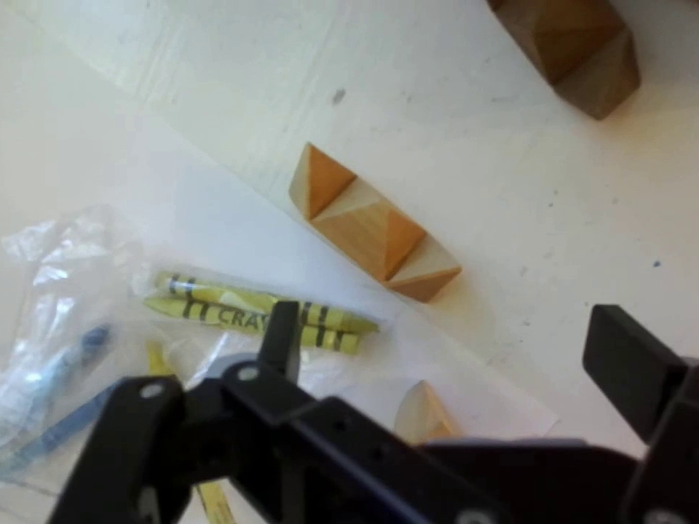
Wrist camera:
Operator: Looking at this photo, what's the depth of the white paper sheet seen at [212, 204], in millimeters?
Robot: roughly 201mm
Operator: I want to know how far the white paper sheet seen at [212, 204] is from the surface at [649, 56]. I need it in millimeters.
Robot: roughly 155mm
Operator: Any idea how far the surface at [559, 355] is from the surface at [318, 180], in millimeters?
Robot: roughly 102mm
